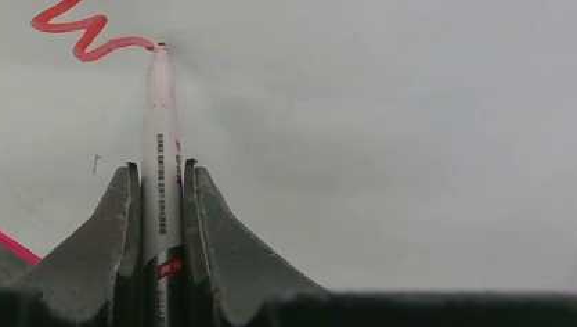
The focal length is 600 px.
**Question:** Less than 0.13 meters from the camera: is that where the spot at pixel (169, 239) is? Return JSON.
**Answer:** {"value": true}

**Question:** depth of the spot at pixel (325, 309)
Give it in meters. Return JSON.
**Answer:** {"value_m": 0.034}

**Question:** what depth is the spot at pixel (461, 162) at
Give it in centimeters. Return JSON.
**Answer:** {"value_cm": 21.8}

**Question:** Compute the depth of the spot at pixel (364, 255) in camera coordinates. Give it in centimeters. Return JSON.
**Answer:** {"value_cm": 24.8}

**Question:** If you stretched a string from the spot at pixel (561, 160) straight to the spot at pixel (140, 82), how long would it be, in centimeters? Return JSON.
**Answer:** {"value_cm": 14.1}

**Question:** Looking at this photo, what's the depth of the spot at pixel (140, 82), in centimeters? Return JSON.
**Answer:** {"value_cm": 19.3}

